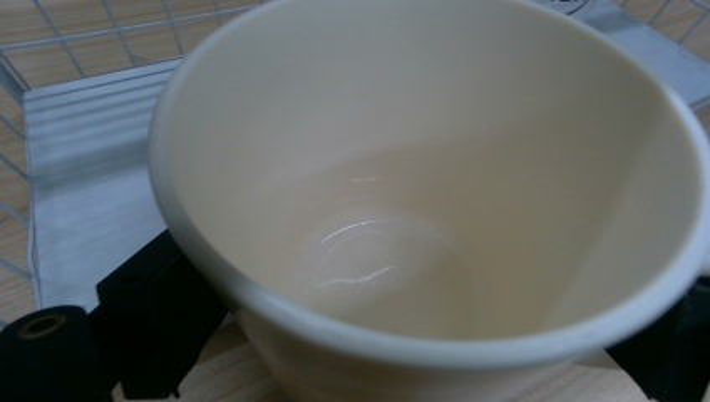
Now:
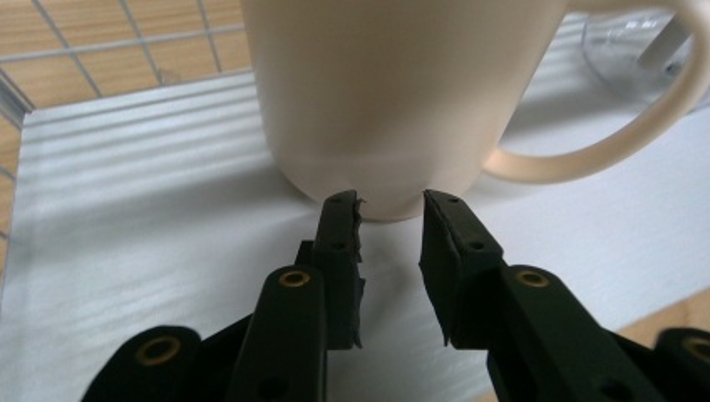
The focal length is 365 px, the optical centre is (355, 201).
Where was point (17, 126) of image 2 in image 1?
[19, 101]
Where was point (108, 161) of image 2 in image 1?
[99, 121]
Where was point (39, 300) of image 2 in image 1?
[61, 214]
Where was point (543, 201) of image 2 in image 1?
hidden
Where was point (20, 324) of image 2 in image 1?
[50, 229]
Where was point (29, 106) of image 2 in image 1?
[25, 87]
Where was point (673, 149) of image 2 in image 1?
hidden
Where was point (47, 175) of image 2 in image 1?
[52, 133]
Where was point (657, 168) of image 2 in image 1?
hidden
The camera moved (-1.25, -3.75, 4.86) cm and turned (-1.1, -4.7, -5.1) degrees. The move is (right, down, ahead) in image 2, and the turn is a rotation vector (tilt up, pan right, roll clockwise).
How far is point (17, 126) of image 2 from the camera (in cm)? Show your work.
Same point in image 1: (19, 101)
Lens distortion: small
With the camera's turn undone = (19, 101) rotated by (1.1, 4.7, 5.1) degrees = (78, 74)
Disparity in x = 78 − 17 = 61 px
Pixels from centre = 78 − 355 = -277 px
Depth = (focal length × move right − pixels from centre × move ahead) ÷ disparity = (365 × (-1.25) − (-277) × 4.86) ÷ 61 = (-456.25 − (-1346.22)) ÷ 61 = 889.97 ÷ 61 = 14.6 cm
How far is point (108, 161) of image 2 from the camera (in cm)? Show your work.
Same point in image 1: (99, 121)
Lens distortion: small
With the camera's turn undone = (99, 121) rotated by (1.1, 4.7, 5.1) degrees = (148, 98)
Disparity in y = 98 − 161 = -63 px
Pixels from centre = 98 − 201 = -103 px
Depth = (focal length × move down − pixels from centre × move ahead) ÷ disparity = (365 × (-3.75) − (-103) × 4.86) ÷ (-63) = (-1368.75 − (-500.58)) ÷ (-63) = -868.17 ÷ (-63) = 13.8 cm
